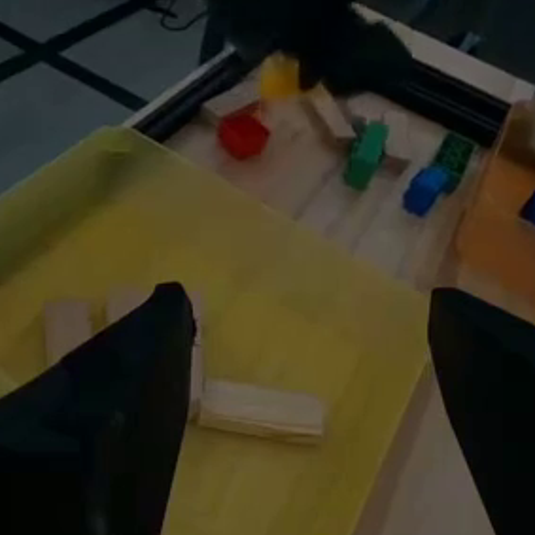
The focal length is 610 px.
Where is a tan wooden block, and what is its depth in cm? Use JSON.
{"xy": [246, 409], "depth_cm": 34.9}
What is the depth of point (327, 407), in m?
0.380
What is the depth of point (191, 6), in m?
2.490
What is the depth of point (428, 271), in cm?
48.7
